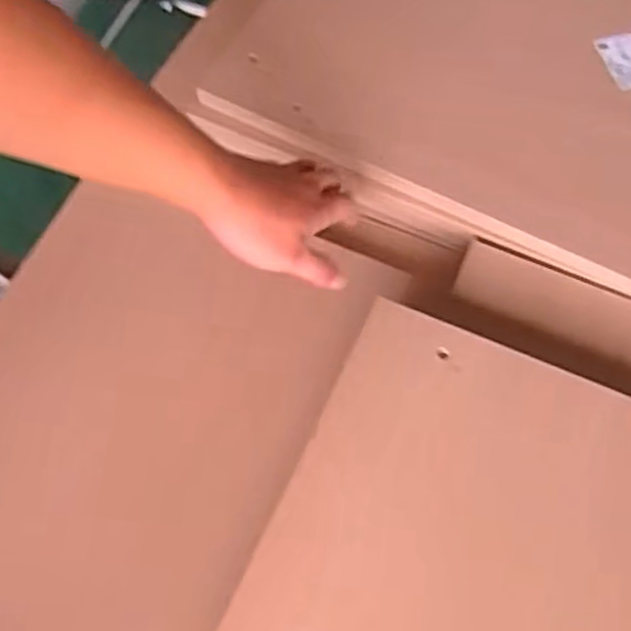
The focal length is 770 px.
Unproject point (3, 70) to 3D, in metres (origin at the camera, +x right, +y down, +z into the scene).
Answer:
(-0.148, -0.115, 0.388)

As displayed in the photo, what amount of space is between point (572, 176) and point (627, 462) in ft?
0.89

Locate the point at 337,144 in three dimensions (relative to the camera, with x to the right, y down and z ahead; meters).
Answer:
(0.022, -0.146, 0.680)

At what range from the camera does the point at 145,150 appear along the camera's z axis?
0.45 m

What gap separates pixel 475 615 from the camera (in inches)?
20.39

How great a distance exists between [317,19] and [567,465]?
47.8 centimetres

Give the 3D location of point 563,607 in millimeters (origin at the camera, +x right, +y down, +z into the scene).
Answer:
(173, 203, 509)

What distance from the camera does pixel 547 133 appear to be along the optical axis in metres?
0.70

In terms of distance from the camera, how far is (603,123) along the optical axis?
2.291ft

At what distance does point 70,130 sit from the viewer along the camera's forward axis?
426 millimetres

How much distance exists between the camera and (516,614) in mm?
514

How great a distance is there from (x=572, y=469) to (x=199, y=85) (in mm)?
455

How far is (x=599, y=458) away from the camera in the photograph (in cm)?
52.7

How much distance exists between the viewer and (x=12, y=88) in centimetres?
39.5

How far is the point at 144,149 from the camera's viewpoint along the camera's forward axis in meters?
0.45
